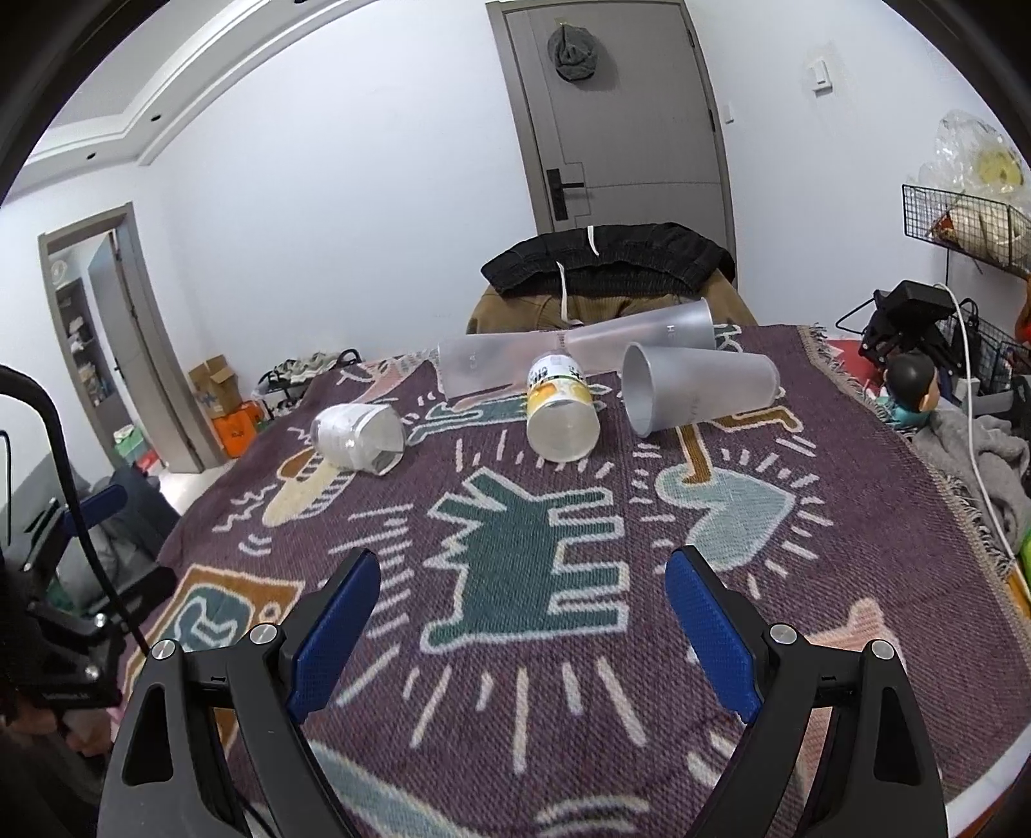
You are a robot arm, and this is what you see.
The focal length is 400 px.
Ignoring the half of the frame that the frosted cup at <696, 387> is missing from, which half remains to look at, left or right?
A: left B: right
B
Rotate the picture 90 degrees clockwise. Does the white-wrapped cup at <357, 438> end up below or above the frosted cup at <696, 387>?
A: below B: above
B
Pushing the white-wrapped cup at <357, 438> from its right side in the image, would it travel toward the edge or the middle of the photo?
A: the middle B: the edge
B
